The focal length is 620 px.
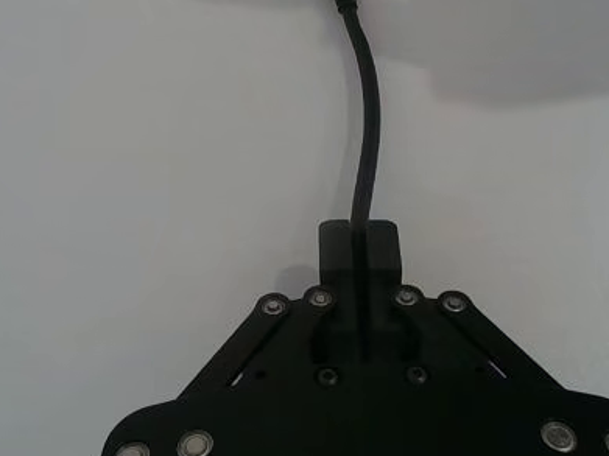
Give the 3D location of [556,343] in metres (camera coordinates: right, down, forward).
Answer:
(0.067, 0.030, 0.160)

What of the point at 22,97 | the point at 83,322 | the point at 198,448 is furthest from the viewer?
the point at 22,97

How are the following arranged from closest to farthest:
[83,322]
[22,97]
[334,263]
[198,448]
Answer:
[198,448]
[334,263]
[83,322]
[22,97]

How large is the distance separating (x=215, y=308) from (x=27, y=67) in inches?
4.67

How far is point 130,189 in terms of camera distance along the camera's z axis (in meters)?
0.202

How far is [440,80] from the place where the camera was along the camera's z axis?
195mm

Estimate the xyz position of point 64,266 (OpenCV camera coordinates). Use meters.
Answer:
(-0.075, 0.012, 0.197)

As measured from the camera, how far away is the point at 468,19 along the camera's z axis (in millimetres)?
203

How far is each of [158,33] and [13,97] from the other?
0.184 feet

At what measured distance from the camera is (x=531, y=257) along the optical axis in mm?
169

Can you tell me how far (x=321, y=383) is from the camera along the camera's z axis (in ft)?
0.376

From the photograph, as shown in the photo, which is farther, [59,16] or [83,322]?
[59,16]

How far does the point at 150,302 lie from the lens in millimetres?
186

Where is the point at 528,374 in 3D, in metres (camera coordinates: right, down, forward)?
(0.048, 0.031, 0.129)

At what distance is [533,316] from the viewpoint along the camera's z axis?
163 mm

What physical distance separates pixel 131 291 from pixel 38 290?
0.101 ft

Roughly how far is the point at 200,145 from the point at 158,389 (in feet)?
0.254

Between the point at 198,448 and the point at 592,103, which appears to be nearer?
the point at 198,448

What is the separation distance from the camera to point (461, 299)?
14.8 cm

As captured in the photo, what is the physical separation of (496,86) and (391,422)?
126 mm

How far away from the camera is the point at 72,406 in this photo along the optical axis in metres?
0.176

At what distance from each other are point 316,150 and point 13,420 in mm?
117

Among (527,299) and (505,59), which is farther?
(505,59)
